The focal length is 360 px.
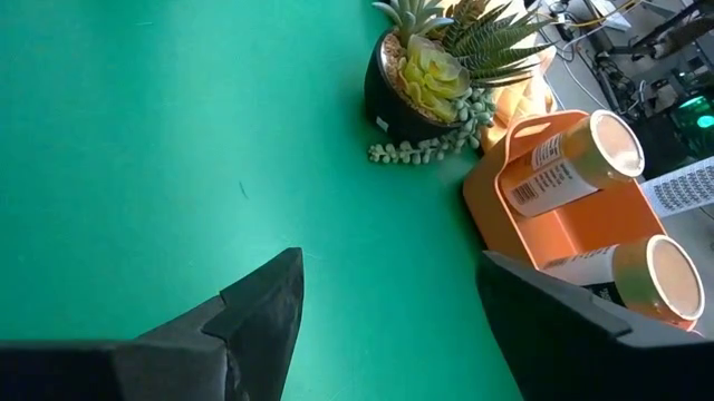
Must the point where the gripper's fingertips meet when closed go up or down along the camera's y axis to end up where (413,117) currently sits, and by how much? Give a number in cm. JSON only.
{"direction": "up", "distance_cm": 8.6}

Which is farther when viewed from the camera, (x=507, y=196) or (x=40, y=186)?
(x=507, y=196)

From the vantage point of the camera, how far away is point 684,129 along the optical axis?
79.26 inches

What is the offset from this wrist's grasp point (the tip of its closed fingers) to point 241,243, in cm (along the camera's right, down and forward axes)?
(-9.2, 1.0, 13.7)

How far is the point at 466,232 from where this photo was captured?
334 millimetres

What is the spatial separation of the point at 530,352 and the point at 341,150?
24.7 cm

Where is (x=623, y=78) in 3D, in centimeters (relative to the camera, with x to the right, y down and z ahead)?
(178.5, -84.2, 243.6)

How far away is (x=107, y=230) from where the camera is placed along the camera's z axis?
0.706 feet

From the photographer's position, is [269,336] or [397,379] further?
[397,379]

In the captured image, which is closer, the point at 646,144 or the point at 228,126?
the point at 228,126

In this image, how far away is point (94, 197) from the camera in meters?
0.218

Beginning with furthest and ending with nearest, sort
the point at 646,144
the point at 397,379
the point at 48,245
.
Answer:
the point at 646,144
the point at 397,379
the point at 48,245

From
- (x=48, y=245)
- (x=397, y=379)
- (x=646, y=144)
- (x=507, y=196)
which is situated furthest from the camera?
(x=646, y=144)

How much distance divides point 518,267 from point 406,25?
247 mm

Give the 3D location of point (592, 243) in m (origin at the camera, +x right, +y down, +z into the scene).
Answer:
(0.241, 0.043, 0.372)

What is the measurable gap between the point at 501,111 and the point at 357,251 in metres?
0.214

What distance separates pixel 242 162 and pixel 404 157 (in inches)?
5.49

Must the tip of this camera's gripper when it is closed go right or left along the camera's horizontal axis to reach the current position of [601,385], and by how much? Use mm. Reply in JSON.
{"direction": "right", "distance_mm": 30}

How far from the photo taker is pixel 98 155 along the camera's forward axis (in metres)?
0.228

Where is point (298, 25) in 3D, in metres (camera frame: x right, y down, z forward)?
(-0.059, -0.167, 0.340)

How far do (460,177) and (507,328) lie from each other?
0.918ft

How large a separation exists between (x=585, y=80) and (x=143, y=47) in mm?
2707

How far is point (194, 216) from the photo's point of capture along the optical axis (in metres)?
0.239

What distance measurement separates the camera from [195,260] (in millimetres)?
230

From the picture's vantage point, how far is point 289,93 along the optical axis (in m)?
0.307

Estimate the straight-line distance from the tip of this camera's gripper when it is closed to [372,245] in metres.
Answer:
0.179

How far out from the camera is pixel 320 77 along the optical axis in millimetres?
328
